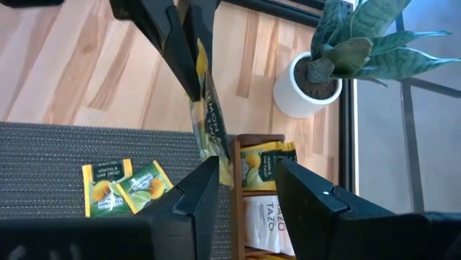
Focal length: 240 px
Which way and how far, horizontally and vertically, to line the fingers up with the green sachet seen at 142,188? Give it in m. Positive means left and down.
[+0.137, +0.145]

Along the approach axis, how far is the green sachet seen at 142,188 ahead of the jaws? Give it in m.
0.193

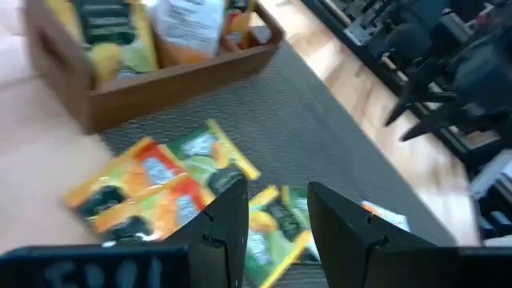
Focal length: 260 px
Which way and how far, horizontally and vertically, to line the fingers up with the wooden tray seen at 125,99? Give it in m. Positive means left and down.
[+0.111, -0.022]

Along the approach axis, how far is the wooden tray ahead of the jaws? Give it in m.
0.098

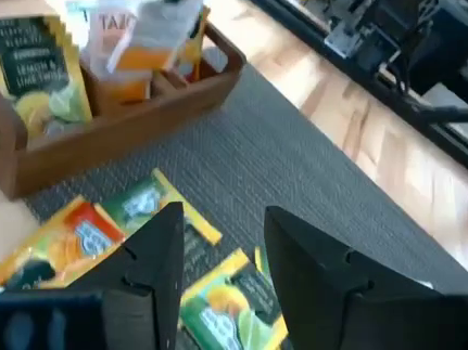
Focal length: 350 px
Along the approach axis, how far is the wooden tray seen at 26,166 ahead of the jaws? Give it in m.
0.100

